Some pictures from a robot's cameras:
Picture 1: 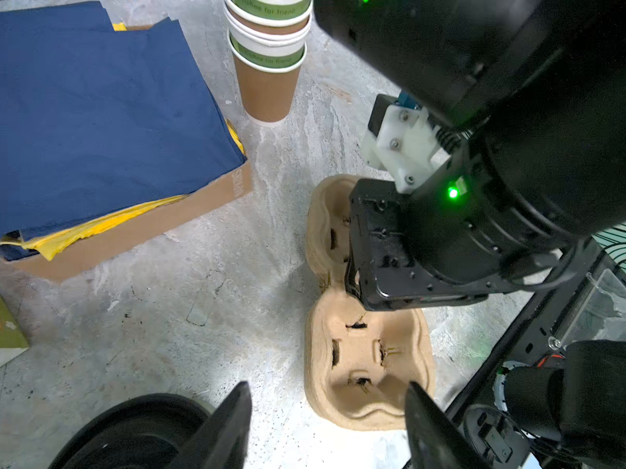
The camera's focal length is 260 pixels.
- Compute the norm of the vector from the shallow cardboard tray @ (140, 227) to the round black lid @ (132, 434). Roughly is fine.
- 0.17 meters.
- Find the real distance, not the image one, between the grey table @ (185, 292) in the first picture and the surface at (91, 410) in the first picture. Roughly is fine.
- 0.11 meters.
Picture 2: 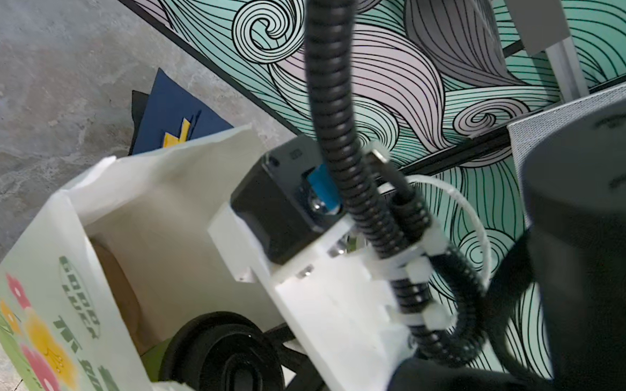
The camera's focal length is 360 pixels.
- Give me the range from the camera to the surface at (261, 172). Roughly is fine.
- 0.12 meters.
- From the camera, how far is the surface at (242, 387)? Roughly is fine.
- 0.19 meters.
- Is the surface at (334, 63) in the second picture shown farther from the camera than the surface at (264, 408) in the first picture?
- No.
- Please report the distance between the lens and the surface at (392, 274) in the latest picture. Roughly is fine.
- 0.12 meters.
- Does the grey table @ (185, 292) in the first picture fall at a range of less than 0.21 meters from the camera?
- No.
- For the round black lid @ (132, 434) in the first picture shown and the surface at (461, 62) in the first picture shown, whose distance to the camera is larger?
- The round black lid @ (132, 434) in the first picture shown.
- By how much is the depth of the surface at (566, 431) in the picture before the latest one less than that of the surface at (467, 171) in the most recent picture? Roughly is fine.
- 0.69 meters.
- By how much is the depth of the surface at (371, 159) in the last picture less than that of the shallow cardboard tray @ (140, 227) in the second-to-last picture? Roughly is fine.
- 0.14 meters.
